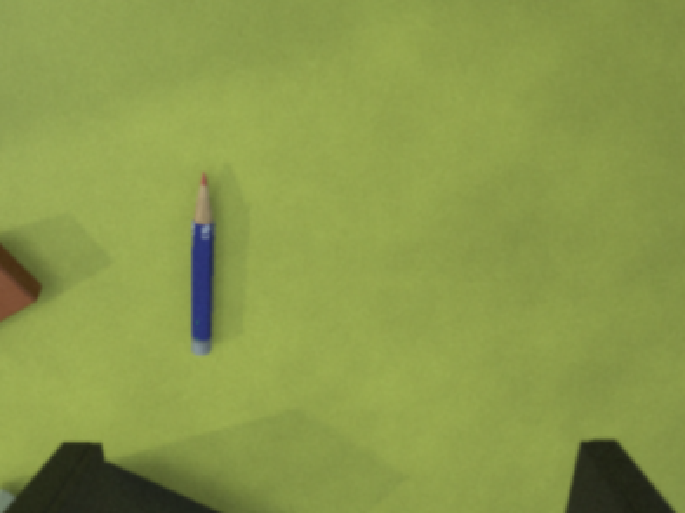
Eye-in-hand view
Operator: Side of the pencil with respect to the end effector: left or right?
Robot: left
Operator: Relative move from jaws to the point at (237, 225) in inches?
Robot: 2 left / 1 up / 6 forward
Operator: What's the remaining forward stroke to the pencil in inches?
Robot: 6
